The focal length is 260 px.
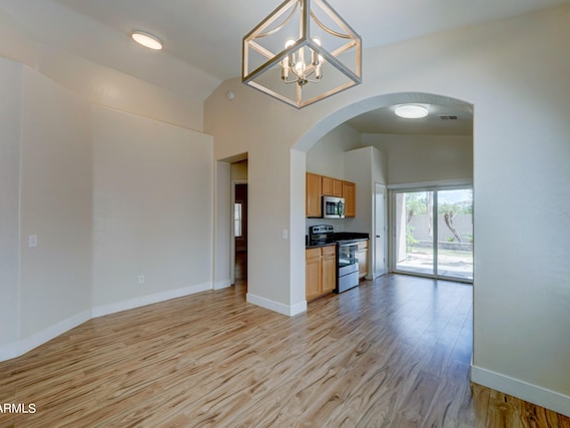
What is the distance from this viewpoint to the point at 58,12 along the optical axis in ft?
9.85

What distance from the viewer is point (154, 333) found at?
3066 millimetres

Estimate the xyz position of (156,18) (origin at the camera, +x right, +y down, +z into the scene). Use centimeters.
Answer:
(-143, -219, 295)

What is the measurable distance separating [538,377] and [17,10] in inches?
237

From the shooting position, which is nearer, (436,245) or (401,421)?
(401,421)

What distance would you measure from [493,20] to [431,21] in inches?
18.0

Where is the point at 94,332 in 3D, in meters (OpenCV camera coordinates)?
(-2.23, 1.38, 3.08)

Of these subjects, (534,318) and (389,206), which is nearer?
(534,318)

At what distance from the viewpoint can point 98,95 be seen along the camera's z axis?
383 cm

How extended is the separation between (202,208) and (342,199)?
2.72m

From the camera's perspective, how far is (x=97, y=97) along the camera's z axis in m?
3.82

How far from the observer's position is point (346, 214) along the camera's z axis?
226 inches

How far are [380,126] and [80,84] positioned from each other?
5.31 m

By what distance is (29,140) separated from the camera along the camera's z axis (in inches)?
105

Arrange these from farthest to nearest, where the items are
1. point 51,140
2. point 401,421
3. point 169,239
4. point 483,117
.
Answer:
point 169,239, point 51,140, point 483,117, point 401,421

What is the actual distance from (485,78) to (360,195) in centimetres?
382

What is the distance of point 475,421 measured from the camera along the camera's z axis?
178cm

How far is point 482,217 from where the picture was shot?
2.18 metres

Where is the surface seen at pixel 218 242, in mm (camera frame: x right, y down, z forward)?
(-1213, 514, 4838)

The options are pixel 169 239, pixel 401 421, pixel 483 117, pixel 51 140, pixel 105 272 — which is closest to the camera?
pixel 401 421

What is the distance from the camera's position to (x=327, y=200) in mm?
4974

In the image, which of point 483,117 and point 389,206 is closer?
point 483,117

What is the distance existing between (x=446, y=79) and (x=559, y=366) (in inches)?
94.1
